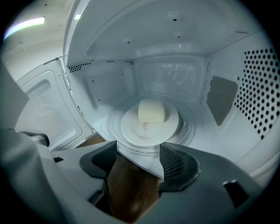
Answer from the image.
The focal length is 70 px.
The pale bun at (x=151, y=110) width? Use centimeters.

Somewhere near 5.8 centimeters.

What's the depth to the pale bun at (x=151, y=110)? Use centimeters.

The camera is 13.8 centimeters from the pale bun at (x=151, y=110).

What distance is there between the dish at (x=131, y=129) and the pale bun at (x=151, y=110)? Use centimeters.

It comes to 6.1 centimeters.

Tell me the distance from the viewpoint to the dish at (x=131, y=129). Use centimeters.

I'd estimate 14.7 centimeters.

